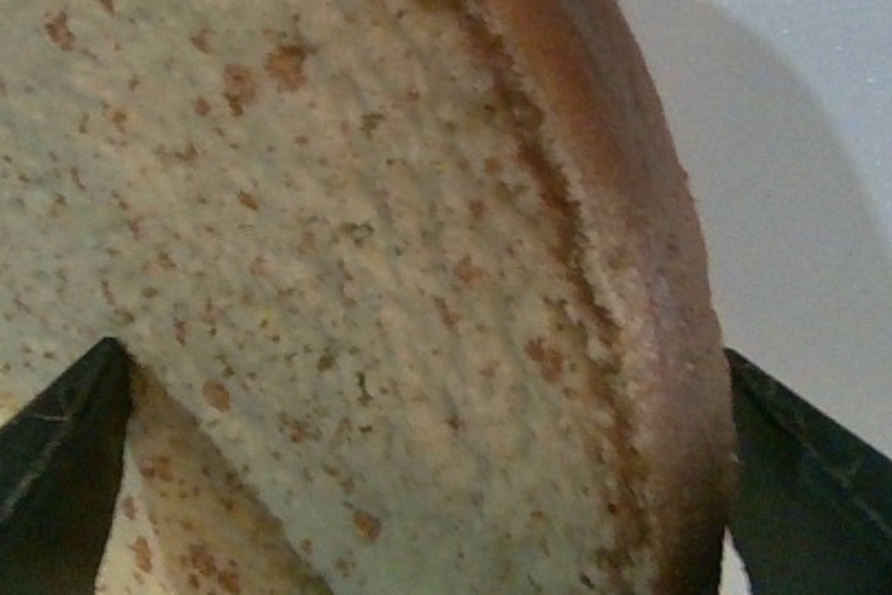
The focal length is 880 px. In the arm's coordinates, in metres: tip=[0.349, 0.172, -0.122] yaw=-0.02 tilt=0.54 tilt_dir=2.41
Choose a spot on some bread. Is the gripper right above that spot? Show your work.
Bread: at (298, 236)
Spot straight below the gripper: (412, 376)
Offset right in the picture ~ -0.004 m
Offset up in the picture ~ 0.020 m
Picture right, in the arm's axes = (cos(yaw), sin(yaw)) = (cos(-0.02), sin(-0.02)) = (1.000, -0.020)
Picture up, in the arm's axes = (-sin(yaw), cos(yaw)) = (0.020, 1.000)
Move = offset right * picture right + offset up * picture up = -0.004 * (1.000, -0.020) + 0.020 * (0.020, 1.000) = (-0.004, 0.020) m
Goal = tip + move = (0.349, 0.172) + (-0.004, 0.020) = (0.345, 0.192) m
Distance to move = sqrt((-0.004)**2 + 0.020**2) = 0.02040 m
Lined up (within 0.02 m)? 0.02040 >= 0.02, so no
